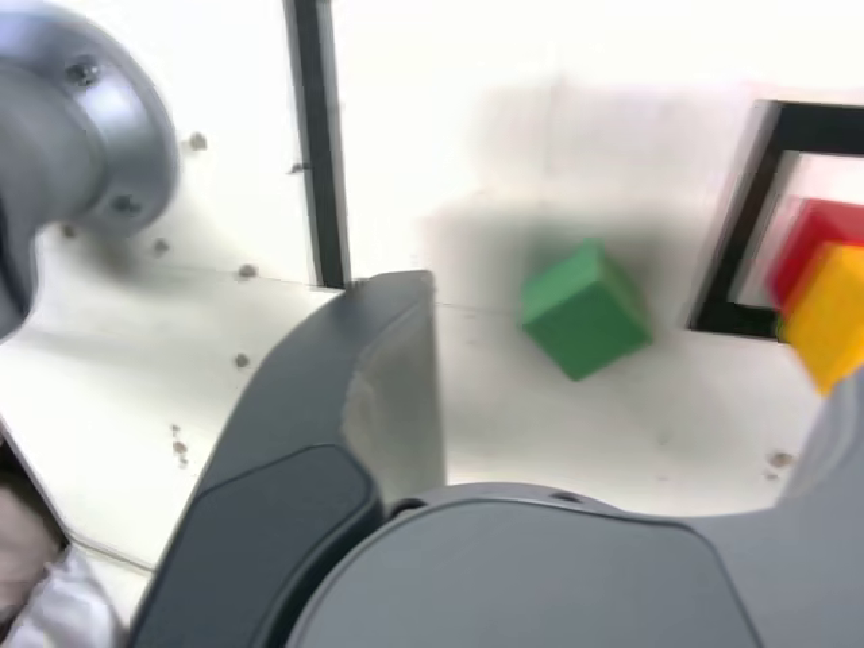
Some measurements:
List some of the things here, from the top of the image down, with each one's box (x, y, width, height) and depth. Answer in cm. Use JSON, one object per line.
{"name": "red cube", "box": [767, 200, 97, 117], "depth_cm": 20.1}
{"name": "green cube", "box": [521, 240, 130, 141], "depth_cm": 21.7}
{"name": "yellow cube", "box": [783, 244, 81, 150], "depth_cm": 18.9}

